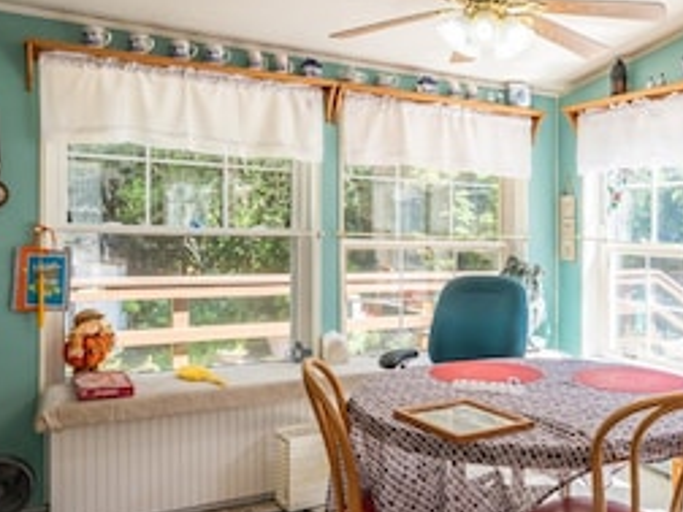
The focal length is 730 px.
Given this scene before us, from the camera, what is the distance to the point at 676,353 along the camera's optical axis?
3735mm

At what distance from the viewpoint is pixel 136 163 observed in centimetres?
380

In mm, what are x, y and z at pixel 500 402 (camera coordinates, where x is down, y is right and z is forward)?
(443, 492, 2167)

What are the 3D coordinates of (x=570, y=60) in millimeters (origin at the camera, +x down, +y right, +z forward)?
(-1121, 1315, 3944)

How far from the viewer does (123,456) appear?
3.52 m

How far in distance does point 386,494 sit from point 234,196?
2.23 metres

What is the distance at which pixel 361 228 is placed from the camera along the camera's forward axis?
414 cm

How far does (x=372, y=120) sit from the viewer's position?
13.2ft

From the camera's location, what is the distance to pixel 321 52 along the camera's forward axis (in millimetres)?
3967

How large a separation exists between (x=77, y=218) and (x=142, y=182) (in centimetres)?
32

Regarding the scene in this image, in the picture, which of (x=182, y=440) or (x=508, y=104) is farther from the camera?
(x=508, y=104)

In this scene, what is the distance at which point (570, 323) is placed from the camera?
14.7ft

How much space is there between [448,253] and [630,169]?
1.20 m

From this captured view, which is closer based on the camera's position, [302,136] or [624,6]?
[624,6]

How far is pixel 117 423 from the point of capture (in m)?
3.46

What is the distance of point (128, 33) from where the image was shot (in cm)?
369

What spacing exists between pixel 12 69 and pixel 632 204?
3.14m

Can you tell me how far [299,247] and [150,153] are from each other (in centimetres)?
84

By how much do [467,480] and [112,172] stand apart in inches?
99.5

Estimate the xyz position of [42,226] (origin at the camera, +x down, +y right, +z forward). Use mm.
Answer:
(-138, -1231, 3589)

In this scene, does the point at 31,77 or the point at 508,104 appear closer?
the point at 31,77

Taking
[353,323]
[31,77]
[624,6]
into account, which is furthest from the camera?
[353,323]

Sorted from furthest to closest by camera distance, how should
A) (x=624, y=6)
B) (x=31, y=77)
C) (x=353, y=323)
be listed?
(x=353, y=323) → (x=31, y=77) → (x=624, y=6)
